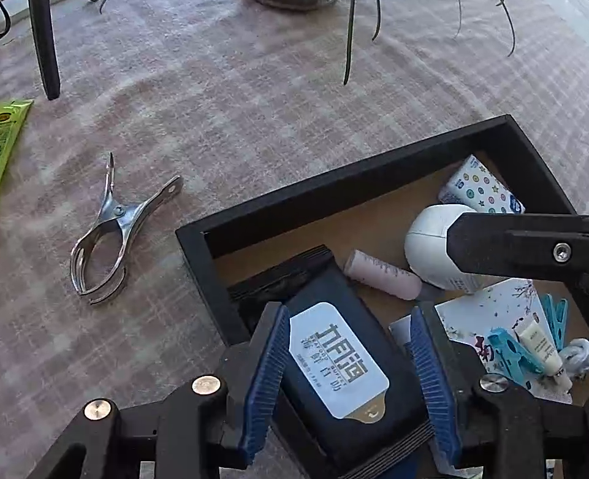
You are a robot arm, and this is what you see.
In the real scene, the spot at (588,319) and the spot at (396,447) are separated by 0.266 m, point to point.
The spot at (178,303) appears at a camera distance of 0.234 m.
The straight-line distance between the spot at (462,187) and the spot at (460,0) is 0.437 m.
